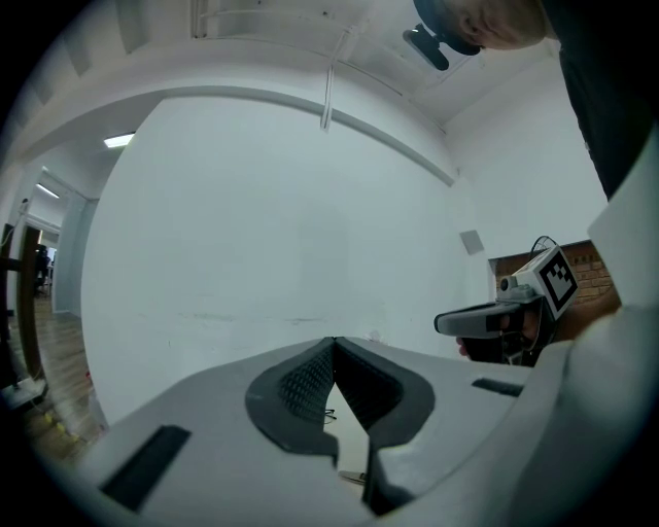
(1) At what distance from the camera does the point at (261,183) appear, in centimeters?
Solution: 53.8cm.
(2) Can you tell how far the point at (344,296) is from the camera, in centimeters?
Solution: 60.1cm.
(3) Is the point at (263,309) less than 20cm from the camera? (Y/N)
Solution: N.
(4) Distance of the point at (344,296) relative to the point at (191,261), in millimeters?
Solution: 566mm.
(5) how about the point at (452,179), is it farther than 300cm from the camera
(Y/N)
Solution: N.
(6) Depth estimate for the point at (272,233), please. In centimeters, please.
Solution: 53.2cm.
